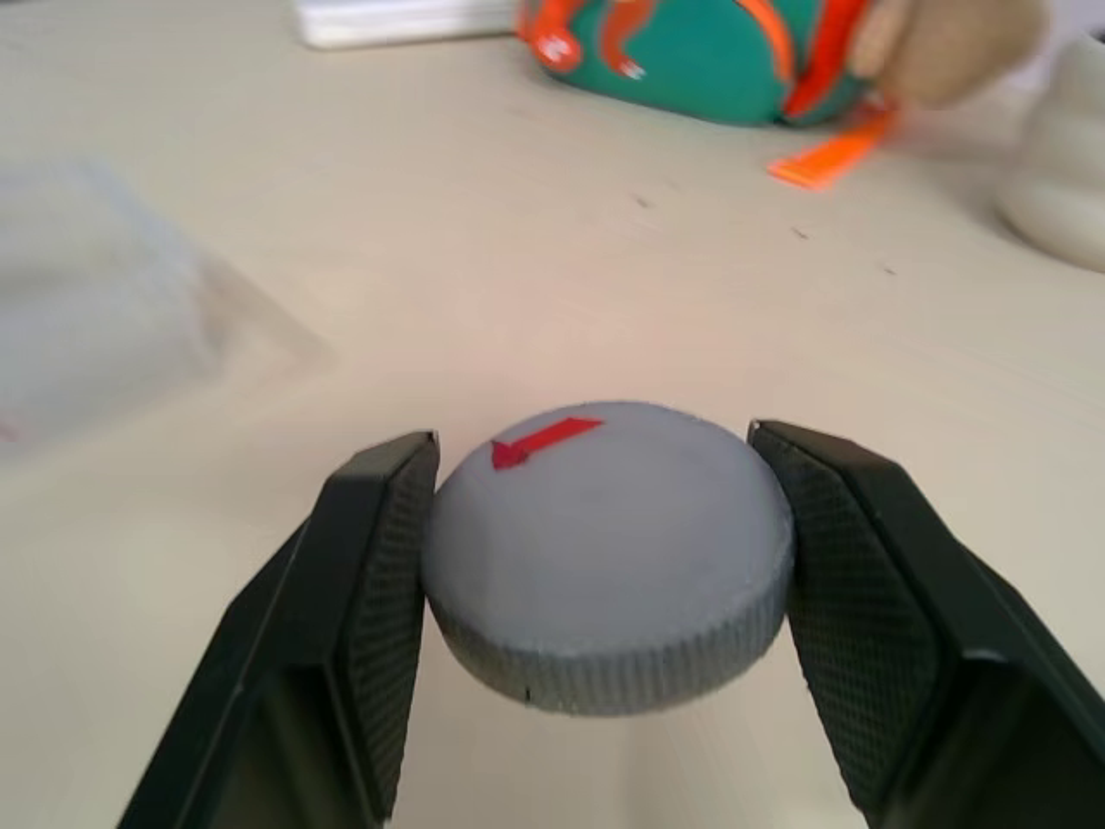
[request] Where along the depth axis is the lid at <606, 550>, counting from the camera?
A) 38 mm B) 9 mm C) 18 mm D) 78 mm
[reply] D
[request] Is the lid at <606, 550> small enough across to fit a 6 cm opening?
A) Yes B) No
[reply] A
